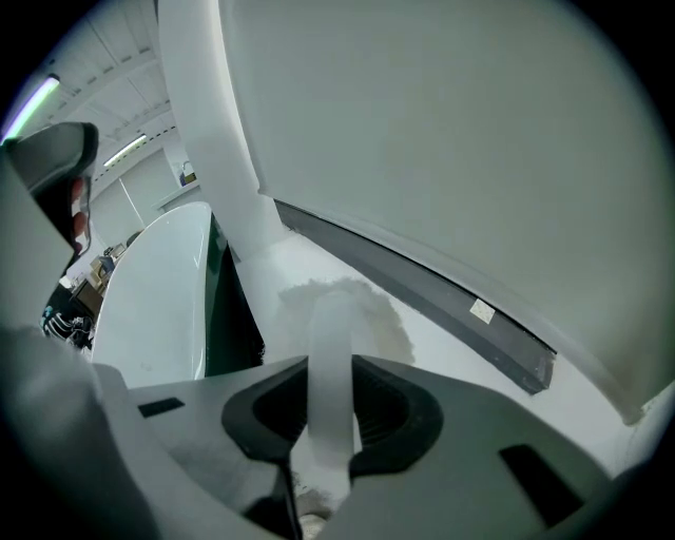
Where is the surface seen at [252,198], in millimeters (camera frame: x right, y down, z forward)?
(-282, -248, 463)

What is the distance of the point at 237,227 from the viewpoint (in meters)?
0.481

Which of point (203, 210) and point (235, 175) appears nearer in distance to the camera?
point (235, 175)

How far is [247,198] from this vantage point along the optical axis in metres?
0.452

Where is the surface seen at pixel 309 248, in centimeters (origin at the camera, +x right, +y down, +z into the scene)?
(-9.5, -8.4, 52.0)

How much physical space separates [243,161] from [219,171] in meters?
0.075

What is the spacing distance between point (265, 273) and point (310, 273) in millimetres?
146

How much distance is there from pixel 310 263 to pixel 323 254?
5.0 centimetres

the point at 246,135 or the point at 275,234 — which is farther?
the point at 275,234

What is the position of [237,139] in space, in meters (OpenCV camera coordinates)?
(-0.290, -0.389, 0.336)

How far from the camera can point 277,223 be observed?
1.830 feet

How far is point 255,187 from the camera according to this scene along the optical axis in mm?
448

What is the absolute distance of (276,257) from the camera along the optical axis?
0.508 meters

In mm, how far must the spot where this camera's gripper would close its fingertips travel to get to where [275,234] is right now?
561

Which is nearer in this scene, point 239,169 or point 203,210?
point 239,169

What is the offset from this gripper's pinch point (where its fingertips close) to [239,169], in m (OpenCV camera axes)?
(-0.291, -0.371, 0.283)

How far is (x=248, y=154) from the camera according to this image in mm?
378

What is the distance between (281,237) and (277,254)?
0.104 meters

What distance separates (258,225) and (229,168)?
212 mm

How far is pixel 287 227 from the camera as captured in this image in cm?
61.6

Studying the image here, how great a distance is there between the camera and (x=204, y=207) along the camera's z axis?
22.73 inches

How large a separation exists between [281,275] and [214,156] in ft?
1.330

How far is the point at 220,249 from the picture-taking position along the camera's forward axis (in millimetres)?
581
